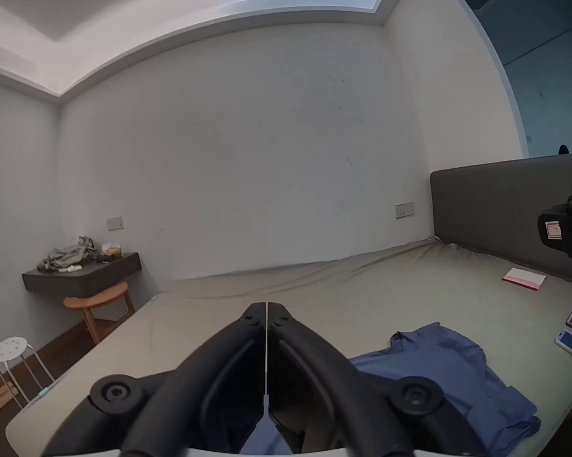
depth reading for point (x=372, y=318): 73.1 cm.
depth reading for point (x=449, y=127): 109.4 cm.
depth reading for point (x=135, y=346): 64.3 cm.
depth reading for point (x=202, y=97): 126.8 cm.
